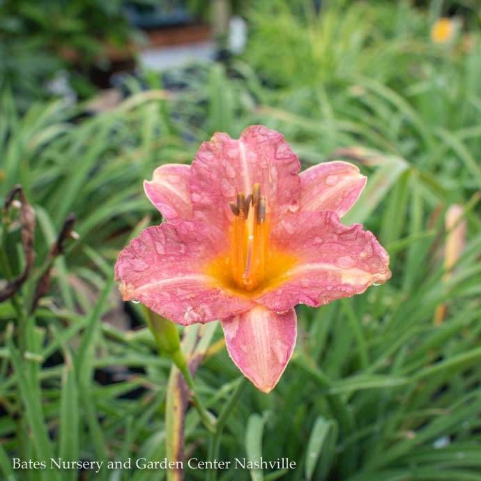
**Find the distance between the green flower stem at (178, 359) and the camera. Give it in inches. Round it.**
14 in

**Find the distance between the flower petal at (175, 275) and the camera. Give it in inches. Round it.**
13 in

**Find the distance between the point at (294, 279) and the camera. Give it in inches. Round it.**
13 in

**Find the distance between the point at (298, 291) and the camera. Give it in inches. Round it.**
13 in

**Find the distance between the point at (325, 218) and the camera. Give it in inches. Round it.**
13 in

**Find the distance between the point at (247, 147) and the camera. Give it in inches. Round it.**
14 in

